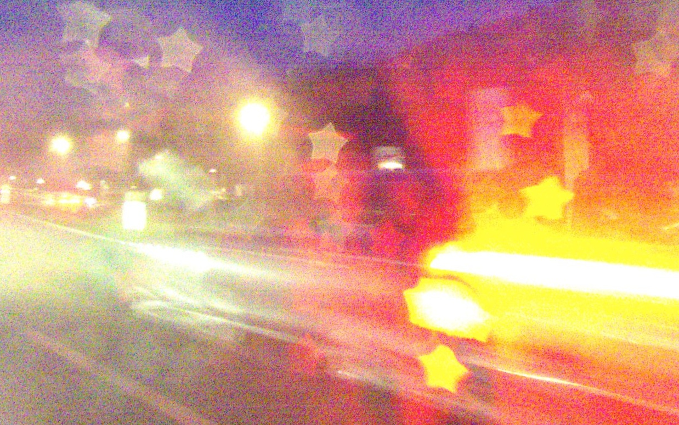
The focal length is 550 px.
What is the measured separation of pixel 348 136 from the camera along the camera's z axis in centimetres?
6343

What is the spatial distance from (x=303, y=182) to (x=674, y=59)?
176 feet

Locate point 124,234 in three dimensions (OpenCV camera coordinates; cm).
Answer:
(-559, 54, 1457)

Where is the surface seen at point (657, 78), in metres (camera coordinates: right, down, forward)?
(40.63, -16.50, 67.46)

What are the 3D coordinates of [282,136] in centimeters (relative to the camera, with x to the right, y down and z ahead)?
(-558, -726, 5350)

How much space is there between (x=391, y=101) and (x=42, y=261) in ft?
113

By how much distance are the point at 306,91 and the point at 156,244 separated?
3673 cm

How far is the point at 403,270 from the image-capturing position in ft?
90.1

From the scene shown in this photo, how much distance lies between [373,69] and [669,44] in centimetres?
4001

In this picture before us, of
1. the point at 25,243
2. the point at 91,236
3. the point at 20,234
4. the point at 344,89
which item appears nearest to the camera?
the point at 25,243

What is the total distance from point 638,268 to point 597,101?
33.4 m

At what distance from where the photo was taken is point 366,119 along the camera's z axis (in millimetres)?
49177

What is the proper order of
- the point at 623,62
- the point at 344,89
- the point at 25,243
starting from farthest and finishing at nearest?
1. the point at 623,62
2. the point at 344,89
3. the point at 25,243

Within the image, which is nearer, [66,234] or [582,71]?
[66,234]

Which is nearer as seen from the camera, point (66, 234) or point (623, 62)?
point (66, 234)

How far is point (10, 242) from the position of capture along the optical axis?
44.4 ft

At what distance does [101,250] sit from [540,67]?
225 feet

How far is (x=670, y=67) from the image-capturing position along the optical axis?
6777 cm

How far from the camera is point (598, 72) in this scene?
71086 mm

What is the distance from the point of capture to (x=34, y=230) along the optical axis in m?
16.7

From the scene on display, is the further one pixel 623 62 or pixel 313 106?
pixel 623 62

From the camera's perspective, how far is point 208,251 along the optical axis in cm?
1082

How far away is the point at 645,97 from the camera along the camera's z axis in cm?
7135
